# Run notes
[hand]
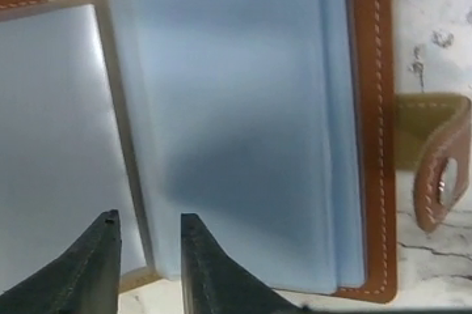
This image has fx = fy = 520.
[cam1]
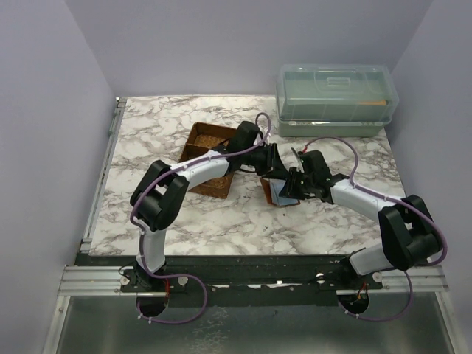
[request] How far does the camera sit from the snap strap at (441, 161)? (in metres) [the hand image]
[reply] ~0.111 metres
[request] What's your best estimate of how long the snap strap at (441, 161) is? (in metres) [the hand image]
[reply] ~0.035 metres
